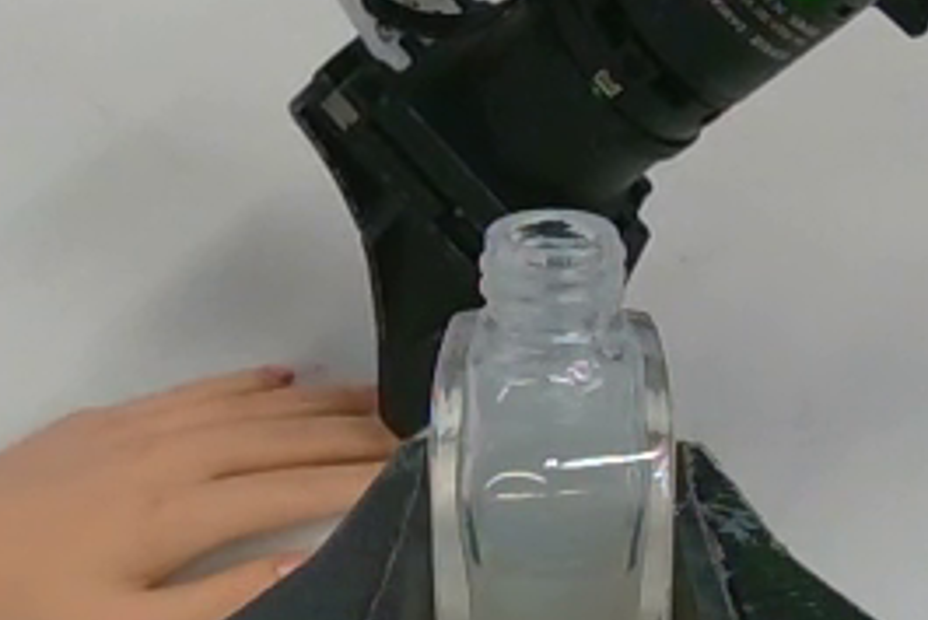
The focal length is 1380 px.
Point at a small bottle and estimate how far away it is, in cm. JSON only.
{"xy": [548, 443], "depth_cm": 13.3}
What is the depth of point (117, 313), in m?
0.496
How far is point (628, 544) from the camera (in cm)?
13.3
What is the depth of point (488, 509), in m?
0.132
